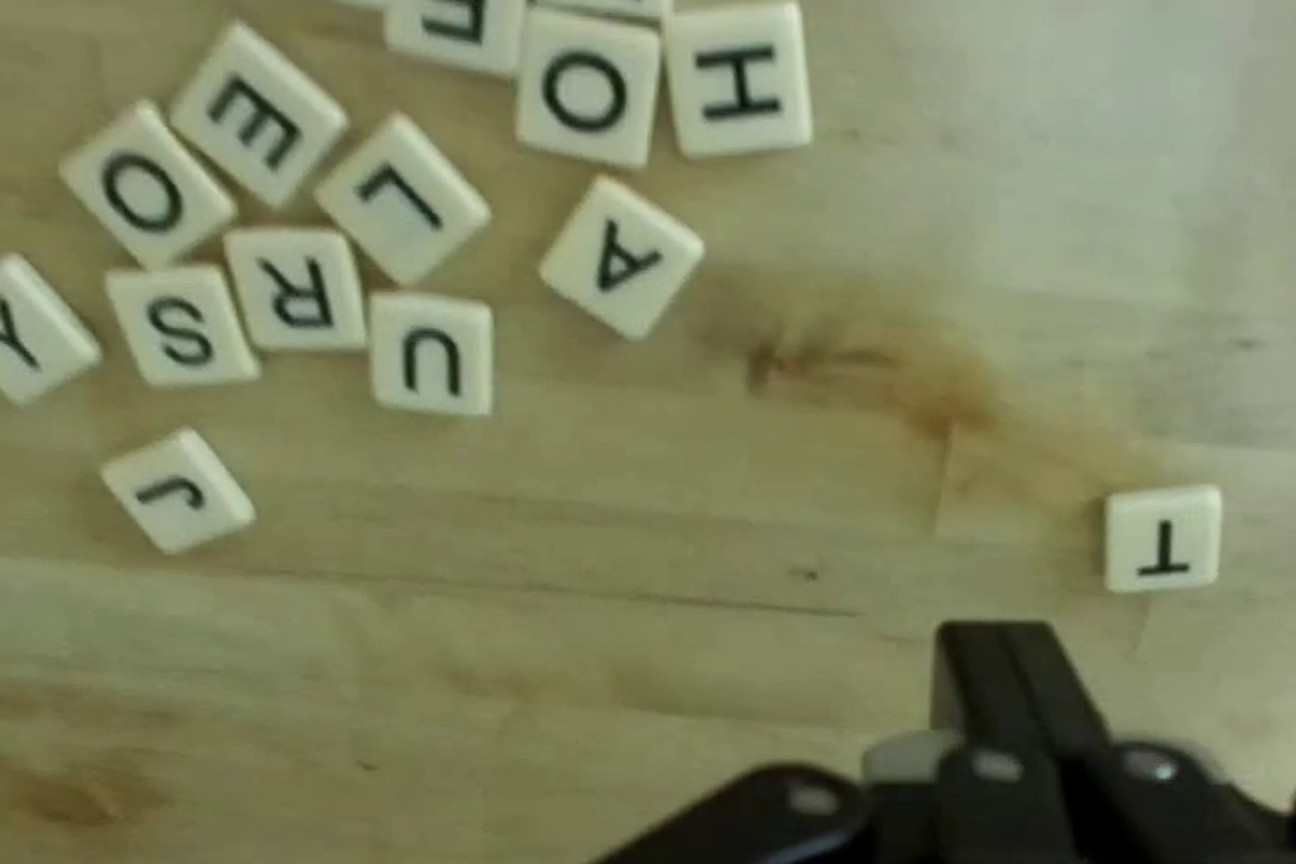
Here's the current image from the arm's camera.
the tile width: 2 centimeters
